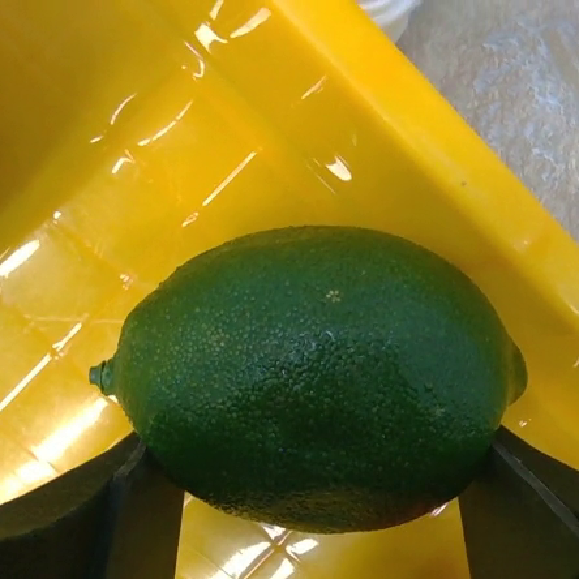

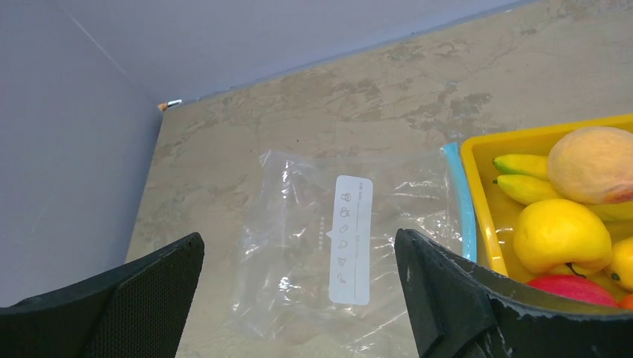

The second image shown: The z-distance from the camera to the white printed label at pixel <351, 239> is 12.5 inches.
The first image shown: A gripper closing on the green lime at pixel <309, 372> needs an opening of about 2.8 inches.
